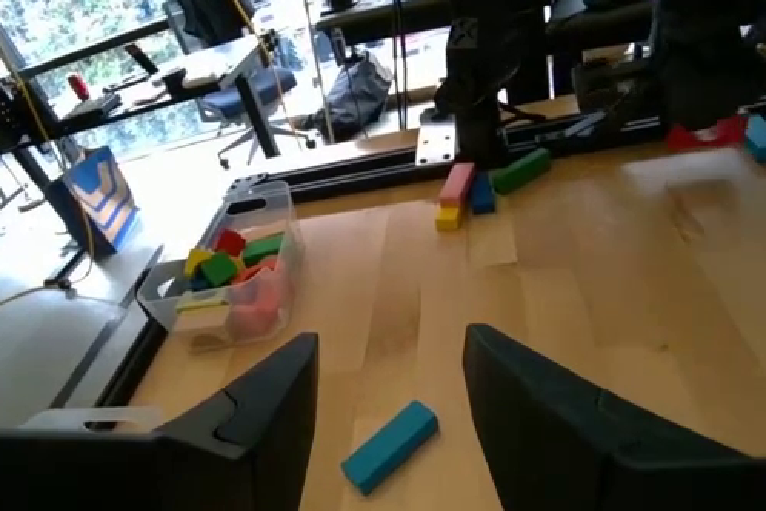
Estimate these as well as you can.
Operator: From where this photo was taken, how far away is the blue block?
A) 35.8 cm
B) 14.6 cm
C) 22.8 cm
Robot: A
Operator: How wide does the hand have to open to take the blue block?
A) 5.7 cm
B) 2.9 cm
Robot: B
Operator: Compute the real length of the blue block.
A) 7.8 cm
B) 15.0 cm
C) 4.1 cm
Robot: A
